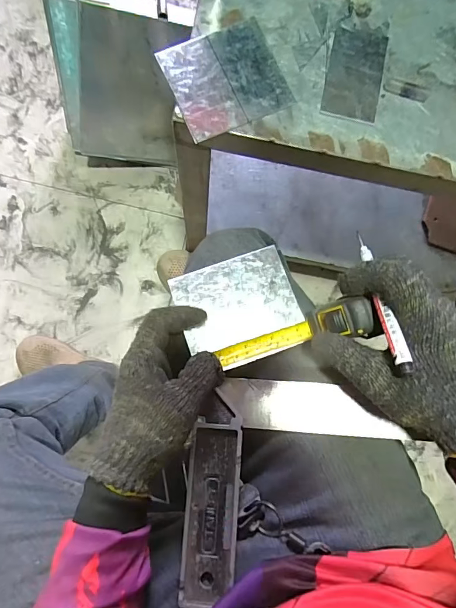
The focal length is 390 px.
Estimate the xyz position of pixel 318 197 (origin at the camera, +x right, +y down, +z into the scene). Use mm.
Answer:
(185, -217, 794)

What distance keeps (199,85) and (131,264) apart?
561 millimetres

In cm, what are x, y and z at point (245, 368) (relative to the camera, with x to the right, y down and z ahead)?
(1.6, 5.7, 34.8)

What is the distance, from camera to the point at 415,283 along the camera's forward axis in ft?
0.889

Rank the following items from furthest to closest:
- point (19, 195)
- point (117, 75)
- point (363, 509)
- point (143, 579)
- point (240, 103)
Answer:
point (19, 195), point (117, 75), point (240, 103), point (363, 509), point (143, 579)

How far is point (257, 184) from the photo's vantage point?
0.786 m

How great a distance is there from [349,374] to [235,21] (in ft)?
1.171

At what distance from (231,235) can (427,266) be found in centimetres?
56.8

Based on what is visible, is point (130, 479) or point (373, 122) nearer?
point (130, 479)

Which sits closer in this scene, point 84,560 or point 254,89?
point 84,560

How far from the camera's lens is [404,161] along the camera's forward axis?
0.386 metres

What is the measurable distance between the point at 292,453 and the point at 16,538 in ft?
0.846

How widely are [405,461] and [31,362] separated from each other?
0.717 meters

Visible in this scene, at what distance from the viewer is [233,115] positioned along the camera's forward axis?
0.375 metres

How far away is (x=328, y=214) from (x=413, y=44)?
0.394 meters

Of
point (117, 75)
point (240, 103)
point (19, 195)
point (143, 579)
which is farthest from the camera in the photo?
point (19, 195)

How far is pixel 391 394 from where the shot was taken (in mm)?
282

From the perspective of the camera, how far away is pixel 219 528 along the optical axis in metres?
0.332

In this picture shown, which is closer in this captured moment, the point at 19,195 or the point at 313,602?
the point at 313,602

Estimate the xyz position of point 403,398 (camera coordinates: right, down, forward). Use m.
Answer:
(0.126, 0.068, 0.279)

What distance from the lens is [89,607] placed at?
0.864ft

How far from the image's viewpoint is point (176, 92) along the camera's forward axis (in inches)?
14.52

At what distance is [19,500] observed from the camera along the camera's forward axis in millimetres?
367
